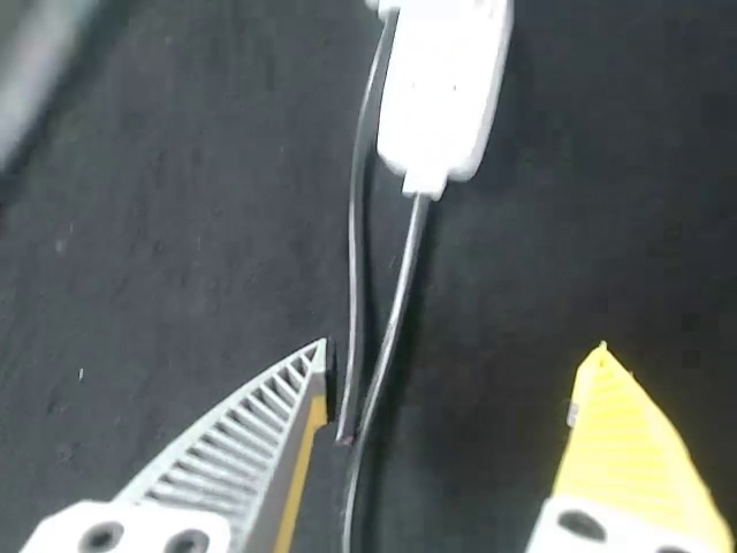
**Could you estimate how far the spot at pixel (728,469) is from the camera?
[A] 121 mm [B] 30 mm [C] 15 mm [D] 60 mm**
A

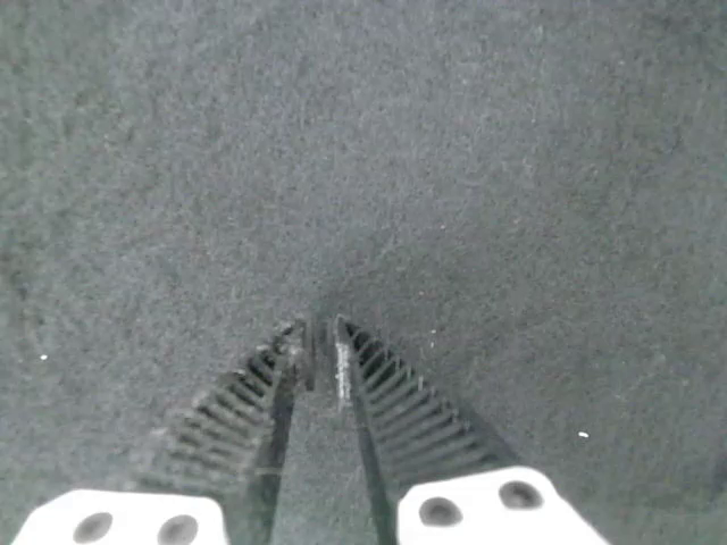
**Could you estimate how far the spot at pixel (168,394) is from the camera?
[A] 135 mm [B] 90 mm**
A

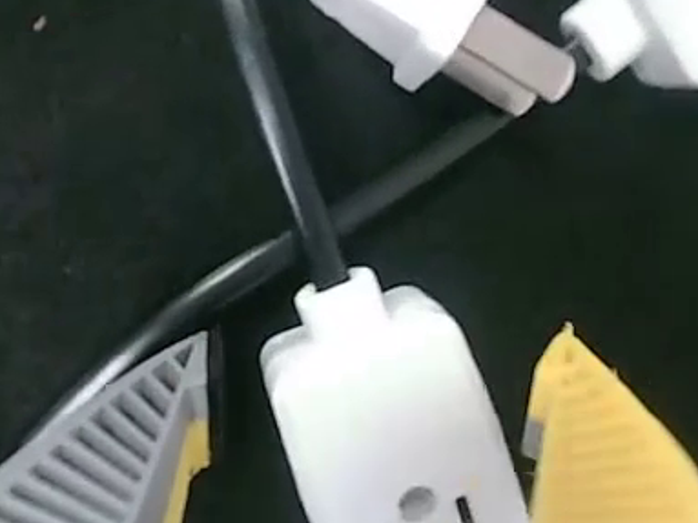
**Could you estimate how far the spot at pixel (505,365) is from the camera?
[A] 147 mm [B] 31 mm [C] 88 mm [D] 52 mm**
A

